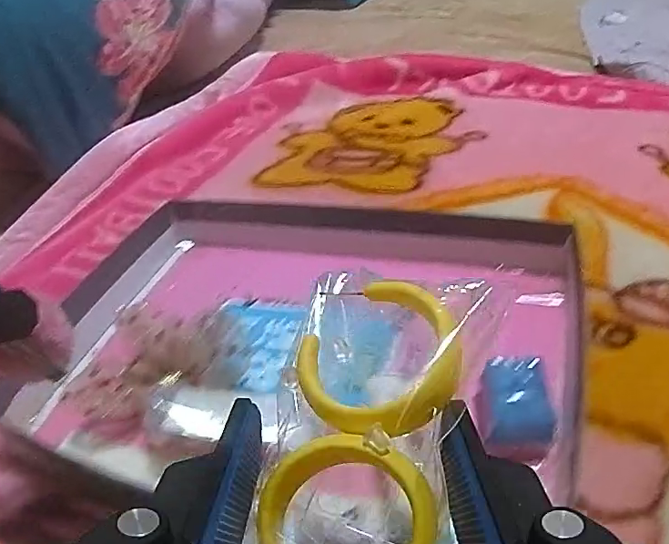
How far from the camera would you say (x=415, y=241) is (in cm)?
37.0

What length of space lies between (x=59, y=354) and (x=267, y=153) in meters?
0.38

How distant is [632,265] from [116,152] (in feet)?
1.65

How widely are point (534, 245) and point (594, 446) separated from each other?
0.14 meters

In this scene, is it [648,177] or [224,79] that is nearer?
[648,177]

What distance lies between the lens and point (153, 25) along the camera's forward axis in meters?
0.58

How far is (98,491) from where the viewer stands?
0.24m

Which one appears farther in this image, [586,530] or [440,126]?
[440,126]

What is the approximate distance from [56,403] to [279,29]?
3.163ft

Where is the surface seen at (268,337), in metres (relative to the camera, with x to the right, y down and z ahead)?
(-0.040, 0.039, 0.330)

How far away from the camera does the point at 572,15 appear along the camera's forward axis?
95.0 centimetres

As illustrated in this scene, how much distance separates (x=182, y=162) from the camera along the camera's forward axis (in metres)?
0.56

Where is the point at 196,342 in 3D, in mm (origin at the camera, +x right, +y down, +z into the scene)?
(-73, 37, 286)

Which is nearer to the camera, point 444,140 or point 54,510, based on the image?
point 54,510

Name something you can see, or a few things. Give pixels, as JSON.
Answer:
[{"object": "bagged yellow hoops", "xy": [362, 436]}]

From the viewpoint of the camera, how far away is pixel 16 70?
0.47 m

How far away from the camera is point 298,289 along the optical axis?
0.37 metres

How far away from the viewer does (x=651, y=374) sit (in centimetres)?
26.9
